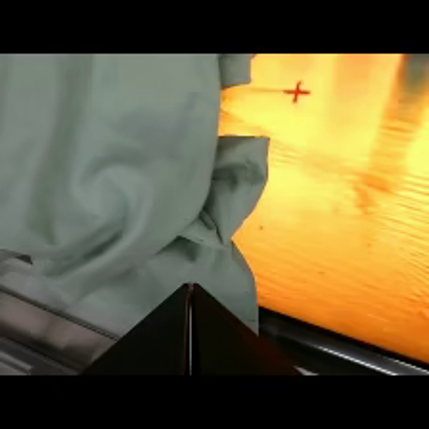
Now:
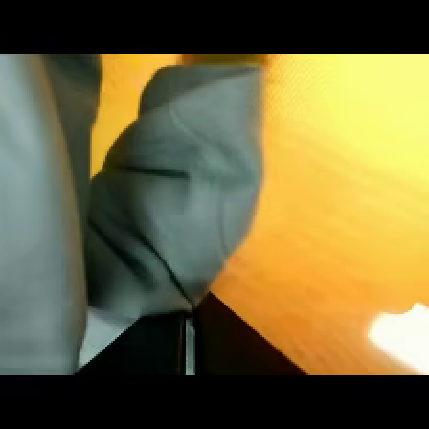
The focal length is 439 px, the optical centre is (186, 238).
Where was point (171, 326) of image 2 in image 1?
on the gripper
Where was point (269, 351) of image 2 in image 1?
on the gripper
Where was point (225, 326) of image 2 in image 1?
on the gripper
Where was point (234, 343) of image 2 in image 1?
on the gripper
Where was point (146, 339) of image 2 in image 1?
on the gripper
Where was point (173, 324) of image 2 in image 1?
on the gripper
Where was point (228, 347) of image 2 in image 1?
on the gripper
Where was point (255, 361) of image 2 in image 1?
on the gripper
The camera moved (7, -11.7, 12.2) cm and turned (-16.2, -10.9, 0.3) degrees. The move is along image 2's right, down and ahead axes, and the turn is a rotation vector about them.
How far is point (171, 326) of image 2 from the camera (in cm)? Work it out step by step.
In image 1: it moves with the camera, so can't triangulate
Depth by eye ~ 12.7 cm
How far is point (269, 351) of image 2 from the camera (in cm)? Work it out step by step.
In image 1: it moves with the camera, so can't triangulate
Depth by eye ~ 11.3 cm
